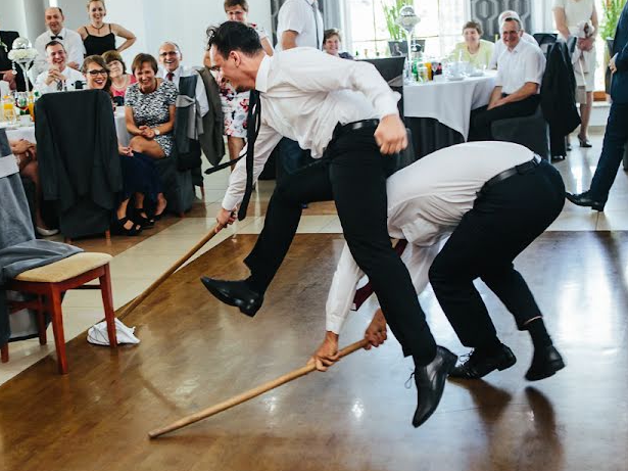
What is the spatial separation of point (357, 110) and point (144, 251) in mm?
3075

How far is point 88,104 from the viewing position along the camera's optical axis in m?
6.21

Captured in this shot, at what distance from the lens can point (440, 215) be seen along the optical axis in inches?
122

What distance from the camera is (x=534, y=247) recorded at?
17.4 feet

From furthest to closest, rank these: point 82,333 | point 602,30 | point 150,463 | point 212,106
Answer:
point 602,30, point 212,106, point 82,333, point 150,463

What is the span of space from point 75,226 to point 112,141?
1.95 ft

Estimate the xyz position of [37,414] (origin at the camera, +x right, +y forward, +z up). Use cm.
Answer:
(-97, 351, -63)

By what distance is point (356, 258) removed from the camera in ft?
9.87

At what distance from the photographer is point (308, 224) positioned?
6364 mm

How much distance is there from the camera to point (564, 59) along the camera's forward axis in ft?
24.4

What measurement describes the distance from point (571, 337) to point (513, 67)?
156 inches

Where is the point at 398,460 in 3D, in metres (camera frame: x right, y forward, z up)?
(0.25, 2.95, -0.66)

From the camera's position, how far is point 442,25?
1069 cm

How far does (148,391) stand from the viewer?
3.66m

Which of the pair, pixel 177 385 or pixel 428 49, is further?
pixel 428 49

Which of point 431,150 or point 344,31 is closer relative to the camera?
point 431,150

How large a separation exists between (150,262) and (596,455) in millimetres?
3310

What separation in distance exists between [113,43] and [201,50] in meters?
2.49

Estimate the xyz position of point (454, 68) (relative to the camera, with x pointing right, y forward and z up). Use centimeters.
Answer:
(108, 770, 128)

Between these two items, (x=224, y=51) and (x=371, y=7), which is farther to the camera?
(x=371, y=7)

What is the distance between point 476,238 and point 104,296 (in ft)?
5.50

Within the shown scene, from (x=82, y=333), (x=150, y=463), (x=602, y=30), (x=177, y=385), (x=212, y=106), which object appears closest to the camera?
(x=150, y=463)

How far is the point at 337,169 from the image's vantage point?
10.2 ft
